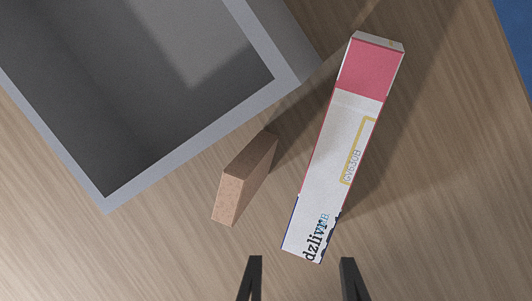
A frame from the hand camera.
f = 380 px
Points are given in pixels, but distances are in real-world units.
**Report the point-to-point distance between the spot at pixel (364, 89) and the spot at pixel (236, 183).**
0.077 m.

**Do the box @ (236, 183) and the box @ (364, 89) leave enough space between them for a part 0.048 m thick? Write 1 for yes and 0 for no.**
0

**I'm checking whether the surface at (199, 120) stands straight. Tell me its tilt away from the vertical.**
90°.

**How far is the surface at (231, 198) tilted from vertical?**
90°.

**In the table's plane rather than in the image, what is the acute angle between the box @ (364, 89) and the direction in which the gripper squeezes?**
76°.

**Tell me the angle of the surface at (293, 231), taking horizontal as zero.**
0°.

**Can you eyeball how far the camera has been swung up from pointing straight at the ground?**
27°.

